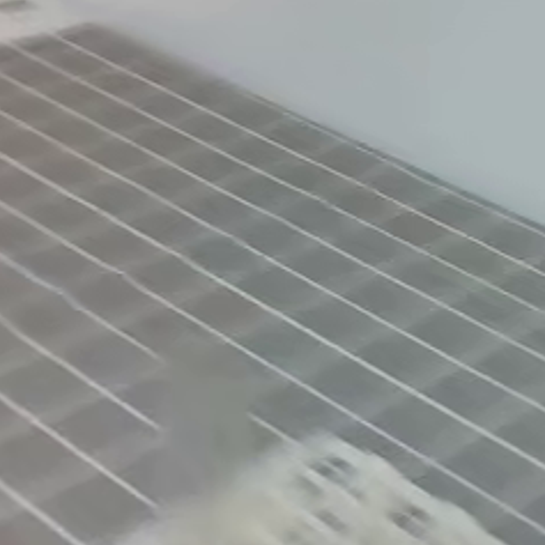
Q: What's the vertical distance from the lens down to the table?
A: About 0.371 m.
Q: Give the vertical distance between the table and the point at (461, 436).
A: About 0.000 m.
